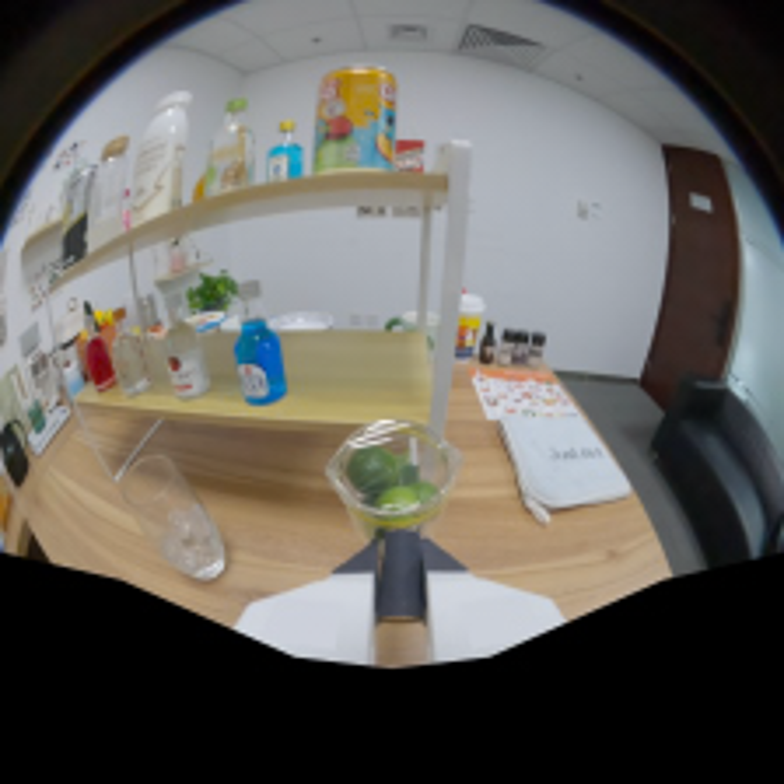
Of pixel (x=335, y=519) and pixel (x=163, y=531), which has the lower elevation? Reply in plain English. Of pixel (x=335, y=519) and pixel (x=163, y=531), pixel (x=335, y=519) is lower.
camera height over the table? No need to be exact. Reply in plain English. The camera is 12 inches above the table.
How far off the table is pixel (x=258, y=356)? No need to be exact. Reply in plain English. Measured up from the table, pixel (x=258, y=356) is at 8 inches.
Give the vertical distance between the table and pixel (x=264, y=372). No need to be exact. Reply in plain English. Relative to the table, the height of pixel (x=264, y=372) is 8 inches.
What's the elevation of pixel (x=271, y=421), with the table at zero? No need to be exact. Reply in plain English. Relative to the table, the height of pixel (x=271, y=421) is 6 inches.
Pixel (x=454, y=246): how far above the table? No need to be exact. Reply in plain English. Pixel (x=454, y=246) is 11 inches above the table.
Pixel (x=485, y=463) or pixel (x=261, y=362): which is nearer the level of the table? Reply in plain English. Of pixel (x=485, y=463) and pixel (x=261, y=362), pixel (x=485, y=463) is lower.
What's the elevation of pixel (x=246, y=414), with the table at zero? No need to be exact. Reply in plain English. Measured up from the table, pixel (x=246, y=414) is at 6 inches.
